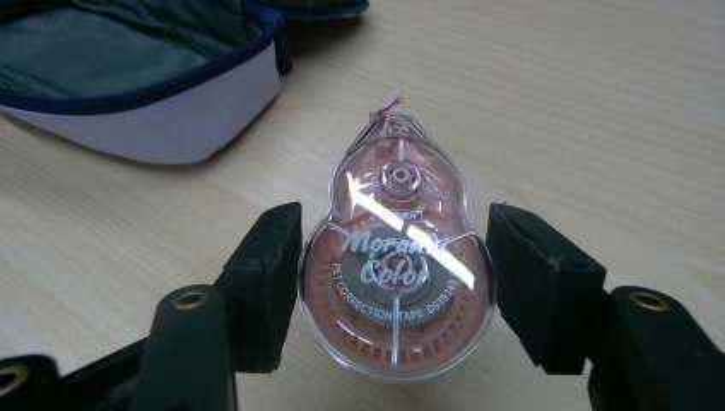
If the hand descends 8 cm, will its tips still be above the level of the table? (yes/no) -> no
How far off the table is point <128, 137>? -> about 2.9 cm
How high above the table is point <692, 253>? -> about 0.0 cm
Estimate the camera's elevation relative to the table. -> about 15.0 cm
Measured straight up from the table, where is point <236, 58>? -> about 4.3 cm
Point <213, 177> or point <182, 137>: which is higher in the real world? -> point <182, 137>
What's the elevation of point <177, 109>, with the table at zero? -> about 3.7 cm
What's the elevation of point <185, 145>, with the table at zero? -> about 1.8 cm
